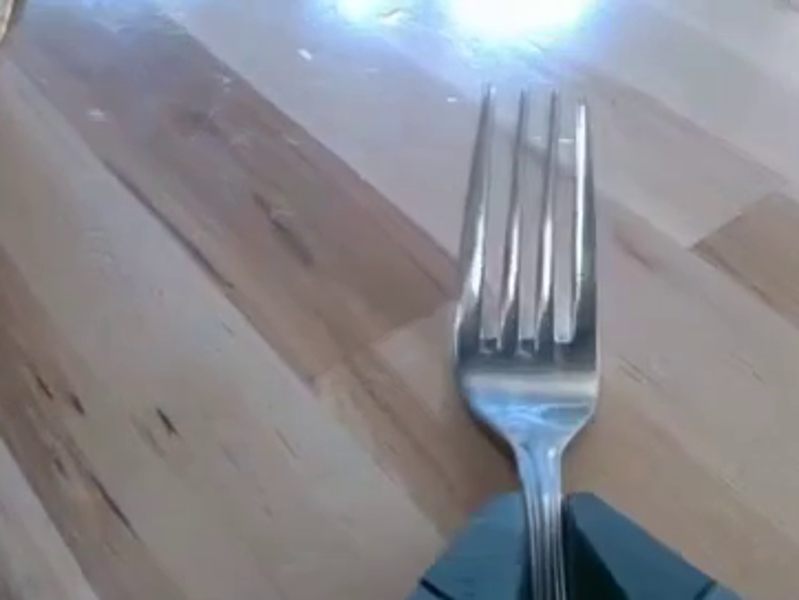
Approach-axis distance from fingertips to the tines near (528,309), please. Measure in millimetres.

36mm

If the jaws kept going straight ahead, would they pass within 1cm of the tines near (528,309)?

no

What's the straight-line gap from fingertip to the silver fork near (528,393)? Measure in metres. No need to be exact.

0.02m

